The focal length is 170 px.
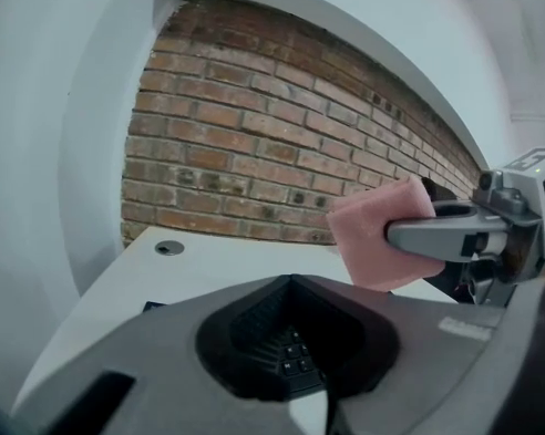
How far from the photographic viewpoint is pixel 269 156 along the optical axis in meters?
0.440

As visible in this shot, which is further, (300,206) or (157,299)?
(300,206)

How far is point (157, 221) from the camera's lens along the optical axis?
428 mm

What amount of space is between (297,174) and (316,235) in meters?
0.220

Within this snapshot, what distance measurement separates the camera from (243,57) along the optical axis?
33.0 cm

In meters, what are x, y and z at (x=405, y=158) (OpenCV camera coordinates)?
(0.567, -0.238, 0.556)

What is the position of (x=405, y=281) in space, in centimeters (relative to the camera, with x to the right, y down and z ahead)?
(13.5, 7.1, 14.0)

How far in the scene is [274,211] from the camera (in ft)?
1.628

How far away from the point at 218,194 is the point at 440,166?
3.613 feet

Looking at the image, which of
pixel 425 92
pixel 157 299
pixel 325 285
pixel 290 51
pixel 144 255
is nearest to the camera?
pixel 325 285

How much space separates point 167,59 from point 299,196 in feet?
1.800

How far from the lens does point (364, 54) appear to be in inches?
14.02

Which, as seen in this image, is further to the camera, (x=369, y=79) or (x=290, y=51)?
(x=369, y=79)

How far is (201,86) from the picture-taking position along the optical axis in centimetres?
33.9

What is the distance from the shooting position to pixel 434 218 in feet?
0.354

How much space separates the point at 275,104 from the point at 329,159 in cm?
23.4

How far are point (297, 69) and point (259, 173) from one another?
332 millimetres

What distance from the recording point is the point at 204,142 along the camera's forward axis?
390 millimetres

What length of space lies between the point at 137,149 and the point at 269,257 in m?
0.449

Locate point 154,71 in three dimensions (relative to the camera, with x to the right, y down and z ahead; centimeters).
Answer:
(-32.4, -37.1, 29.3)

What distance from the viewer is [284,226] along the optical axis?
0.519 m

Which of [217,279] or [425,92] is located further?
[425,92]

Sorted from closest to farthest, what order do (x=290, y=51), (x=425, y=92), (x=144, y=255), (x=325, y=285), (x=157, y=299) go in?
(x=325, y=285)
(x=157, y=299)
(x=144, y=255)
(x=290, y=51)
(x=425, y=92)
